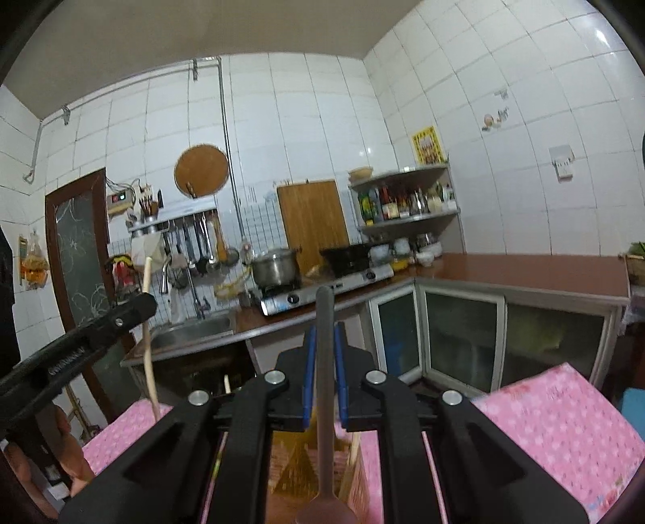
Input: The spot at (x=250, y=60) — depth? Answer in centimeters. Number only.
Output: 144.4
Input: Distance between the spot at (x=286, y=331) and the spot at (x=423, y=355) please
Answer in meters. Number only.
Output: 0.845
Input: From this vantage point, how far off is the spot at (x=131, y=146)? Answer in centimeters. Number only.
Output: 117.5
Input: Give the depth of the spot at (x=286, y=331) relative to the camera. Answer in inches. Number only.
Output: 43.1
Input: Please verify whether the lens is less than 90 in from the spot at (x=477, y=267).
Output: Yep.
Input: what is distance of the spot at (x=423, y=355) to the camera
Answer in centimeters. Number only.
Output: 134.1
